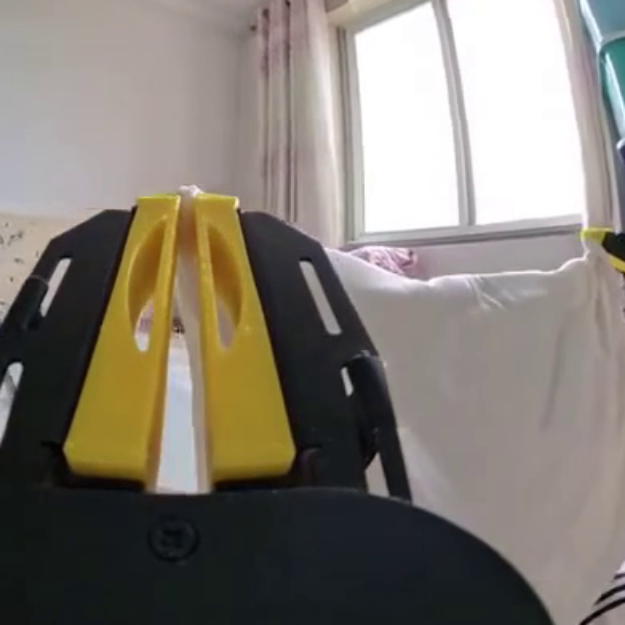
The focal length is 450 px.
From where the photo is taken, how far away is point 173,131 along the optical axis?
387.1 centimetres

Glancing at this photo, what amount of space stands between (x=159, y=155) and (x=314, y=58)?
1.73 m

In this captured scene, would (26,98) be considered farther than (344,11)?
No

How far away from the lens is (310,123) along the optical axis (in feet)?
12.24

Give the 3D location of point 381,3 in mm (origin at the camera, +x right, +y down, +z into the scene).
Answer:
(828, -2822, 3638)

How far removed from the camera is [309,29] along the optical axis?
143.45 inches

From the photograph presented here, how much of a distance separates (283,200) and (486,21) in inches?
90.98

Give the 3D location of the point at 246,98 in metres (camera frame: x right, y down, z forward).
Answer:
(-0.625, -2.236, 4.330)

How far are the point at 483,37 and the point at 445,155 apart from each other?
1.00m

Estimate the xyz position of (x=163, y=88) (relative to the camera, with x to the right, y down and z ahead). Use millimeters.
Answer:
(-1371, -2122, 3740)

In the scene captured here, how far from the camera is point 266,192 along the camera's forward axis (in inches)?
160.37

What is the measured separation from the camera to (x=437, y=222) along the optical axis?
138.60 inches

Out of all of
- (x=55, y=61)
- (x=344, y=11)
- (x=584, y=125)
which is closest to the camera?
(x=584, y=125)

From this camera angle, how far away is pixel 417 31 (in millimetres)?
3461

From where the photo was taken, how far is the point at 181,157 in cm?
396.6

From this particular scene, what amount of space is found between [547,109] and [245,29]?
3416 millimetres

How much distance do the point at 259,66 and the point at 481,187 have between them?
2.53 metres

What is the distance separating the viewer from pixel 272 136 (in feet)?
13.06

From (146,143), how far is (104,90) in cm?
63.1

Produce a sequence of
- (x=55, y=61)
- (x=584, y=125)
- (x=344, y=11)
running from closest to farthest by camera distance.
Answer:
(x=584, y=125) → (x=55, y=61) → (x=344, y=11)

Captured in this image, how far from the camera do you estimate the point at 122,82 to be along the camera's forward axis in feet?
11.18
